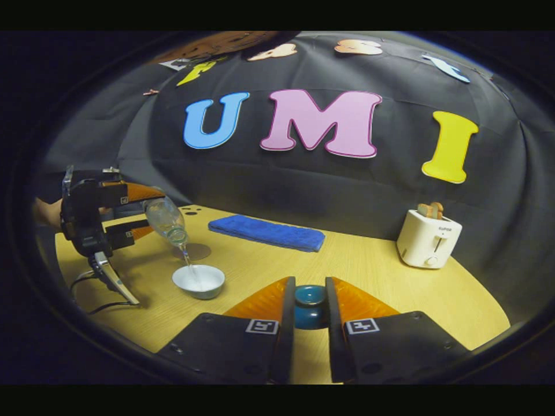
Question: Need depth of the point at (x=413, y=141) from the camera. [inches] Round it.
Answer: 15

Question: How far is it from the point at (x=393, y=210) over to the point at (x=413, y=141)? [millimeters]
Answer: 277

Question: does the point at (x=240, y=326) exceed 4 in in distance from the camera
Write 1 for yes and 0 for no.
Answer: 0

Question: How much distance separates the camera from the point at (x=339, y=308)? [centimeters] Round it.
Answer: 8

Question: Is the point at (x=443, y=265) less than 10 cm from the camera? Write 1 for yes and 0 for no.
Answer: 0

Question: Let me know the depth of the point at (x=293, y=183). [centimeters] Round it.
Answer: 58

